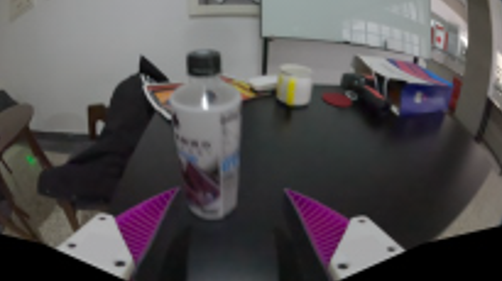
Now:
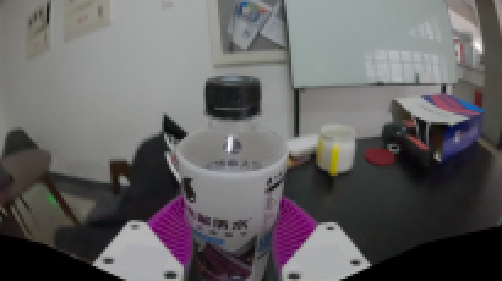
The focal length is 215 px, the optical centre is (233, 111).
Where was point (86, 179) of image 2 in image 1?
[63, 133]
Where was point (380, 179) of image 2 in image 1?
[334, 116]
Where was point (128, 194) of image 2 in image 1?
[107, 129]
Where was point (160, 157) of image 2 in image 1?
[138, 92]
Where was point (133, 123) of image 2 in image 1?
[109, 72]
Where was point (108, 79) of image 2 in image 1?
[87, 30]
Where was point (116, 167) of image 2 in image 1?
[94, 111]
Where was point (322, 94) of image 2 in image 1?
[291, 48]
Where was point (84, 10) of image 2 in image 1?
out of view
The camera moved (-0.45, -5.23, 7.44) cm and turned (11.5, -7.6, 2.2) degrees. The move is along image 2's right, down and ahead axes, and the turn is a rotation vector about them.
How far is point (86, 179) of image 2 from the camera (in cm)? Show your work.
Match in image 1: (63, 133)
Lens distortion: too large to triangulate
Depth by eye ~ 159.8 cm
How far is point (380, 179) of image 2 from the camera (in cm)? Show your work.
Match in image 1: (334, 116)
Lens distortion: too large to triangulate
Depth by eye ~ 35.6 cm
